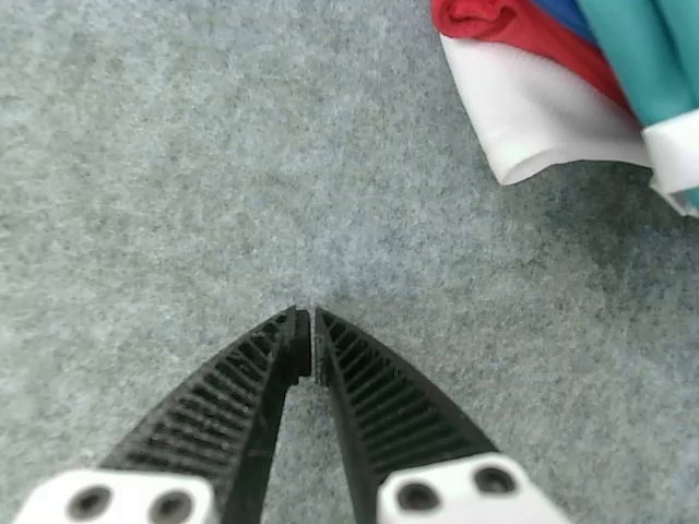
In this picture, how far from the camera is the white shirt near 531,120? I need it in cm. 11.8
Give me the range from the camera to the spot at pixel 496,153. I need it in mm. 124
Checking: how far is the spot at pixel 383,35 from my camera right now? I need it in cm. 13.8
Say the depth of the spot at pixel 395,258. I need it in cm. 13.7
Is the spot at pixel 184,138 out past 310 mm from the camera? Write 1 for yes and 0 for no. 0
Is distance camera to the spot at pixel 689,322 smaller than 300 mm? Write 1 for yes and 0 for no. 1
